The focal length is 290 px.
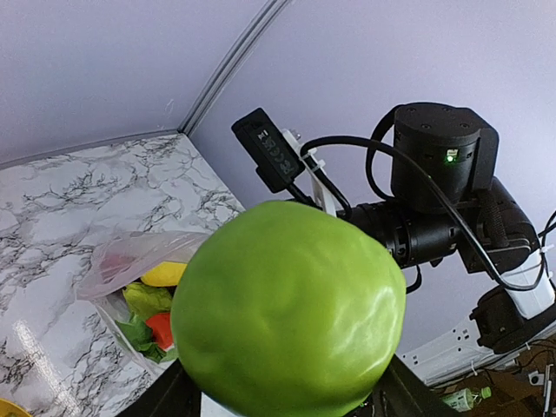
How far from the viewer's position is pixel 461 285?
599 millimetres

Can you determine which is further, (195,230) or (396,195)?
(195,230)

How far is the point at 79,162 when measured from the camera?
1.564 feet

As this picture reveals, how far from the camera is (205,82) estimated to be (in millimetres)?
684

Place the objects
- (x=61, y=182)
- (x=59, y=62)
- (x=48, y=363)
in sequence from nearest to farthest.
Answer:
(x=48, y=363), (x=59, y=62), (x=61, y=182)

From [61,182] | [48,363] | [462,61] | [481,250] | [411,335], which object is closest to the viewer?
[481,250]

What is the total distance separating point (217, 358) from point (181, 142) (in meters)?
0.741

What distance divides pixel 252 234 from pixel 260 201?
0.691 m

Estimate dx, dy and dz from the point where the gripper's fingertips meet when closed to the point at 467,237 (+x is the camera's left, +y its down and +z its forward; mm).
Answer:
(-124, -37, 78)

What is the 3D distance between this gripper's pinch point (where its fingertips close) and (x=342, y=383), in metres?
0.036

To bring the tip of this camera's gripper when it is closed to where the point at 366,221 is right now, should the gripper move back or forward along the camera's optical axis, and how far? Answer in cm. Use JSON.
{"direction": "forward", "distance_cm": 10.9}

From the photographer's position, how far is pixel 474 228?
0.185 metres

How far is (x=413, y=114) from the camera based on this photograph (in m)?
0.168

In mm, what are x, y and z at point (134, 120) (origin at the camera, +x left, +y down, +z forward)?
(349, -220, 603)

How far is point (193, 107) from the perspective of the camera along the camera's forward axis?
2.421 ft

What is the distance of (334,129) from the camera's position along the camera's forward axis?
622 millimetres

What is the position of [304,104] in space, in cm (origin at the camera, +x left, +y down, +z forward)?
(-4.8, -24.9, 63.5)

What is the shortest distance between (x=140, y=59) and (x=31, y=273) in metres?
0.424

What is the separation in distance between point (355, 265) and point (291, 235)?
18mm

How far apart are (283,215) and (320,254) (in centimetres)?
1.6

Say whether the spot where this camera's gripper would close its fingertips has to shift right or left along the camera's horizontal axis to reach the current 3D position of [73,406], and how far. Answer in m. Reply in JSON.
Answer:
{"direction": "left", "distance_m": 0.271}

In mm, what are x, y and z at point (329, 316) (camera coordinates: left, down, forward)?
(-10, 23, 63)

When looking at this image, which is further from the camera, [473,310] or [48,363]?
[473,310]

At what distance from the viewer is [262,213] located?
0.266 ft

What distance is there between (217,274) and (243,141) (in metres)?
0.122

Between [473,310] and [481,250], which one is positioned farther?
[473,310]

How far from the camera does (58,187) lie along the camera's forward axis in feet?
1.376
